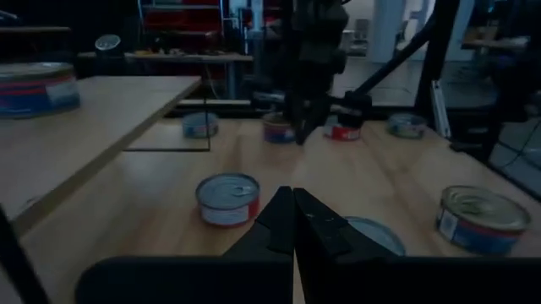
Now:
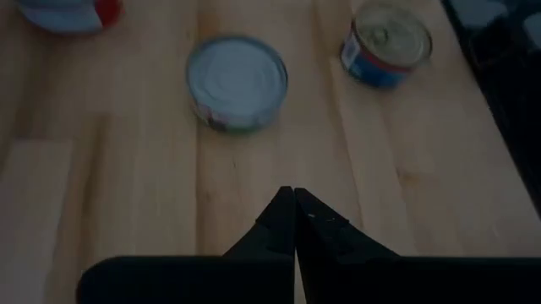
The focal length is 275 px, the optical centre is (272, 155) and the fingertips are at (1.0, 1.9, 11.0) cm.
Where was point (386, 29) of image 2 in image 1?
[475, 203]
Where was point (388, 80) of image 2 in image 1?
[499, 245]
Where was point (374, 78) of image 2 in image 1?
[483, 244]
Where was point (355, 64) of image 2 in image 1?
[457, 235]
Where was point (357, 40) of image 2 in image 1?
[451, 213]
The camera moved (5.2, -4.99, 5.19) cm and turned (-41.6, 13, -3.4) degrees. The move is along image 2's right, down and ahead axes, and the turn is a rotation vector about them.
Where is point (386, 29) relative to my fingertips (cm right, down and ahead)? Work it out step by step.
Match in image 1: (475, 203)
Lens distortion: small
Without the rotation = (475, 203) rotated by (41.6, -13, 3.4) degrees = (412, 4)
Parallax in x = 412 - 386 = 26 px
Pixels from centre = 412 - 272 = 140 px
Depth = (focal length · move right - pixels from centre · move ahead) / parallax = (275 · 5.2 - 140 · 5.19) / 26 = (1430 - 726.6) / 26 = 703.4 / 26 = 27.1 cm
Right of the camera ≈ 11.4 cm
Down from the camera ≈ -12.4 cm
Offset = (right, down, depth) - fingertips = (11.4, -12.4, 27.1) - (1.0, 1.9, 11.0) = (10.4, -14.3, 16.1) cm
If I closed now, would that point be between the fingertips? no
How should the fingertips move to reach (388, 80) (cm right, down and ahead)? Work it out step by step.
Match in image 1: (499, 245)
Lens distortion: small, but there's too little parallax to triangulate reliably
Depth ≈ 28.4 cm
Right of the camera = (x - centre x) · depth / focal length = (388 - 272) · 28.4 / 275 = 12.0 cm
Down from the camera = (y - centre y) · depth / focal length = (80 - 155) · 28.4 / 275 = -7.7 cm
Offset = (right, down, depth) - fingertips = (12.0, -7.7, 28.4) - (1.0, 1.9, 11.0) = (11.0, -9.6, 17.4) cm
If I closed now, would that point be between the fingertips? no
